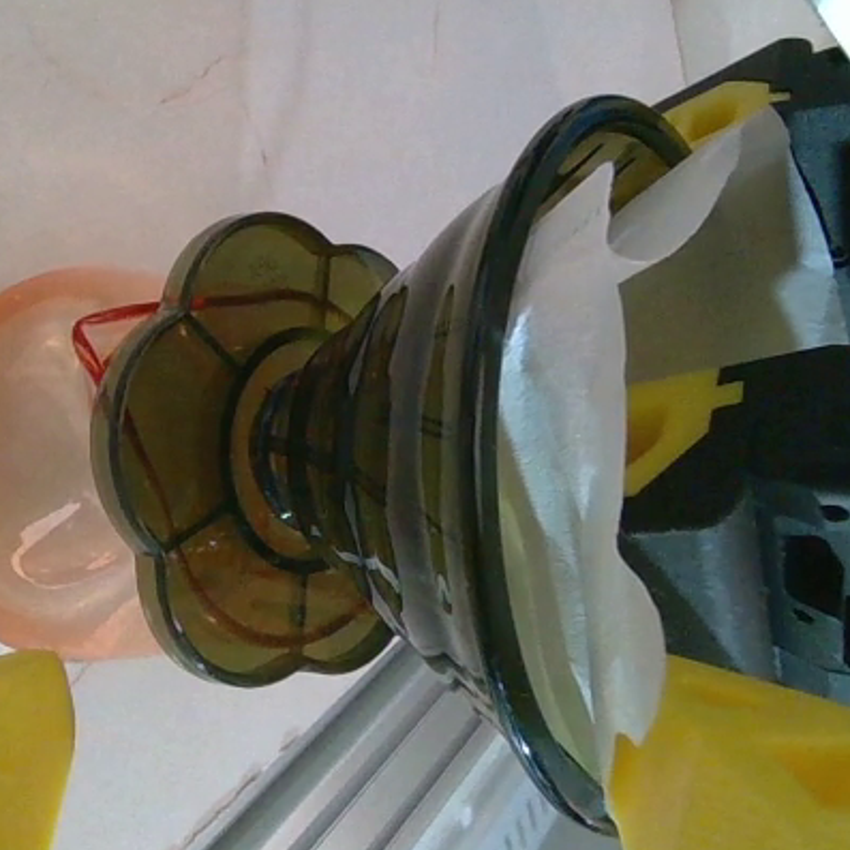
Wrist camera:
If image x increased to the left instead, would the x of the dripper near (345, 489) minus the x of the coffee filter near (559, 510) be negative or positive? Return JSON.
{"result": "positive"}

If a grasp were aimed at the exact centre of this view, on which side of the coffee filter near (559, 510) would the gripper close, right or left? Return JSON.
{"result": "left"}

Would the lens need a shorter focus distance for the dripper near (345, 489) than for the coffee filter near (559, 510)? Return JSON.
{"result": "no"}

